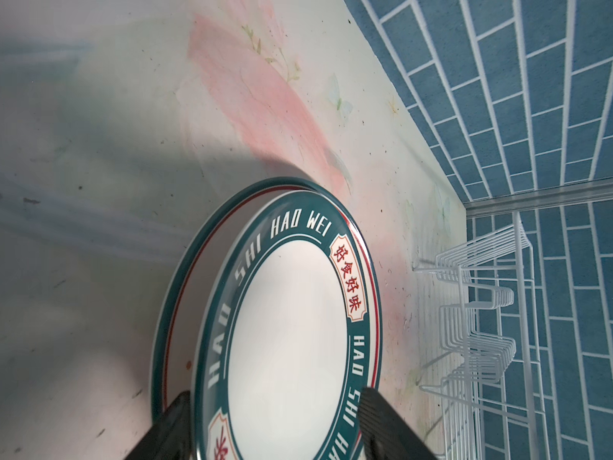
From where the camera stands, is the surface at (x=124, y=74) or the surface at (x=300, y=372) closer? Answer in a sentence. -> Of the surface at (x=124, y=74) and the surface at (x=300, y=372), the lower depth value goes to the surface at (x=124, y=74).
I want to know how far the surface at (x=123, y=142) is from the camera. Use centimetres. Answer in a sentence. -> The depth of the surface at (x=123, y=142) is 11.4 cm.
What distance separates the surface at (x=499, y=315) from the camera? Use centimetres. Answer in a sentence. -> Measured from the camera, the surface at (x=499, y=315) is 66.3 cm away.
